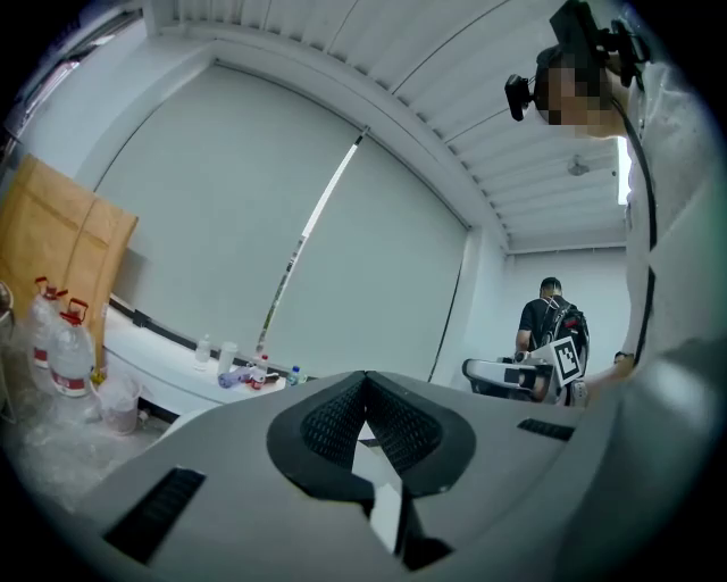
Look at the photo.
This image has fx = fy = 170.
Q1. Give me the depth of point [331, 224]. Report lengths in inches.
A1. Around 48.9 inches.

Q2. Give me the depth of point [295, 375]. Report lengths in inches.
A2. Around 35.6 inches.

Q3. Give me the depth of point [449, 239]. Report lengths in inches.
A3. Around 78.7 inches.

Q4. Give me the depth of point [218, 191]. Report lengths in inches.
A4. Around 33.0 inches.

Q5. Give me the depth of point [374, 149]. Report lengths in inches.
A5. Around 56.5 inches.

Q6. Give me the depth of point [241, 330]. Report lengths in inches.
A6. Around 37.2 inches.

